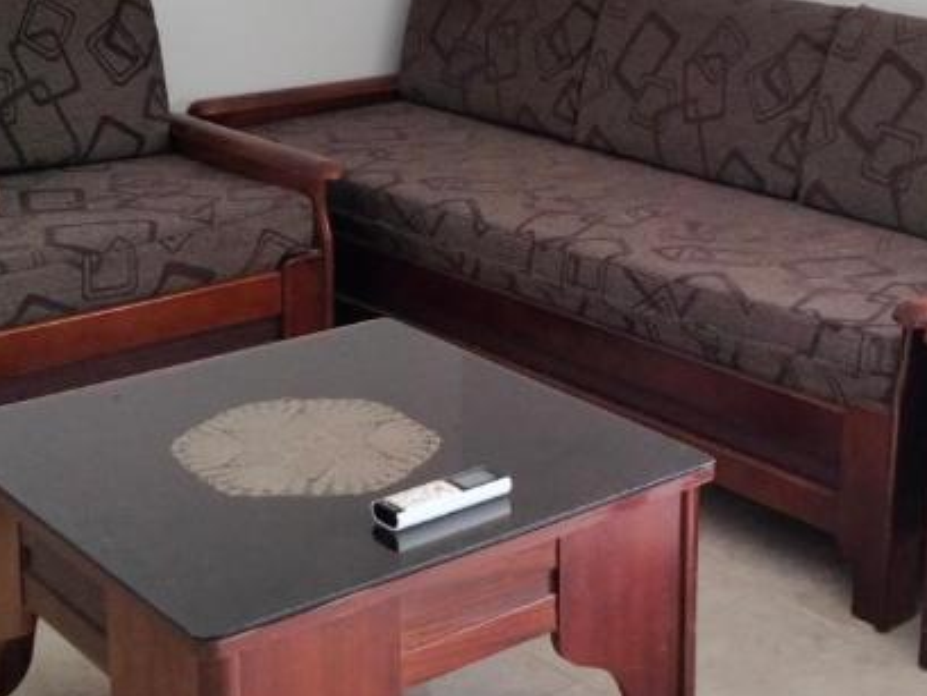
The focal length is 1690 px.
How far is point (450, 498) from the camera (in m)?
1.96
